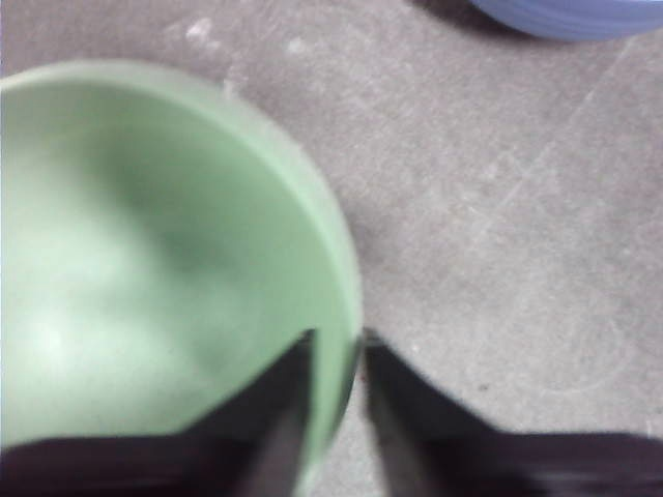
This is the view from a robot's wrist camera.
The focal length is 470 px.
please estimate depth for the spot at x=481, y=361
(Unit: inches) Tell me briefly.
It's roughly 7.9 in from the lens.
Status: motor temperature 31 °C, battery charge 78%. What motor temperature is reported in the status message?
The reported motor temperature is 31 °C.
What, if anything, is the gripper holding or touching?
The rim of the green bowl.
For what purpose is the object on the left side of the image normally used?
It is normally used to hold or serve food.
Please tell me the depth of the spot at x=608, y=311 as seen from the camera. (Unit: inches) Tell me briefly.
About 7.9 in.
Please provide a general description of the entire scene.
A pale green bowl occupies the left side of the view, with its rim between two dark, blurred gripper fingers at the bottom. The surface beneath is grey and mottled, with light scuffs and marks. Part of a rounded blue object is visible at the upper right edge.
